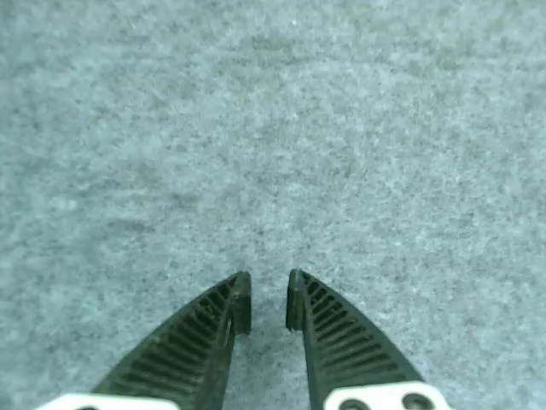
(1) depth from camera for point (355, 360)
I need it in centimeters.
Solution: Estimated at 8.5 centimeters.
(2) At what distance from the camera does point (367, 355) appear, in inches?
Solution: Its depth is about 3.4 inches.
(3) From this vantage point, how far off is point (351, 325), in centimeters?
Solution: Maybe 9.6 centimeters.
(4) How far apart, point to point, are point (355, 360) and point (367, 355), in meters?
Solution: Close to 0.003 meters.
